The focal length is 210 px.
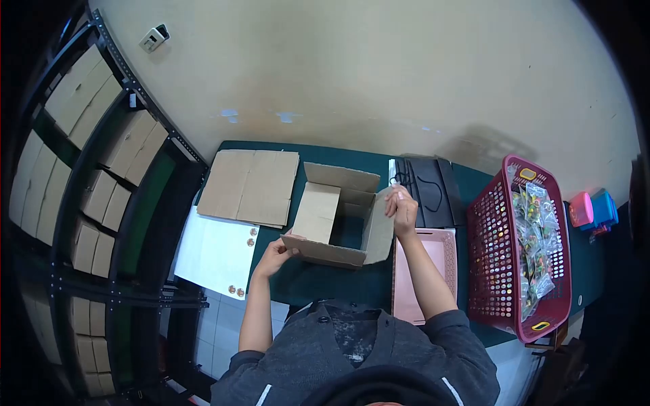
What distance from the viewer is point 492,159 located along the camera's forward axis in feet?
2.16

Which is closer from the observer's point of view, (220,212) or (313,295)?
(313,295)

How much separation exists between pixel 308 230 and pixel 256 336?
300 mm

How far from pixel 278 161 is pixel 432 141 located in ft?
2.05

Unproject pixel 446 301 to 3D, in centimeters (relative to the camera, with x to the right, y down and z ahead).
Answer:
(26.3, 21.2, 37.1)

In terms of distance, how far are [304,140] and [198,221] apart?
21.98 inches

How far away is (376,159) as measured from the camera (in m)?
0.84

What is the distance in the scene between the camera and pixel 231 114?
75.6 cm

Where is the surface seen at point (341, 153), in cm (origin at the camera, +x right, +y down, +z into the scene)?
(5.6, -21.9, 85.2)

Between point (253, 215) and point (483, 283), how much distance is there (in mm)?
835

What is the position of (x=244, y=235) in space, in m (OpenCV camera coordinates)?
(-0.315, 0.109, 0.730)

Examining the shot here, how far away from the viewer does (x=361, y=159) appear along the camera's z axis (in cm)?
85.4

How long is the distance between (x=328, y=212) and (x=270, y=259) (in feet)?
0.63

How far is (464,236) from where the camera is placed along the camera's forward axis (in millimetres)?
690

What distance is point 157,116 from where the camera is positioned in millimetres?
666

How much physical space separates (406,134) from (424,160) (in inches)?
5.52

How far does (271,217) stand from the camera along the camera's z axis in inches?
28.60

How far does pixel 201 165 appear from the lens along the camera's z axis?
118.0 cm

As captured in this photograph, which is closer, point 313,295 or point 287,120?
point 313,295

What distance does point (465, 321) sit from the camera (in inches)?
12.12
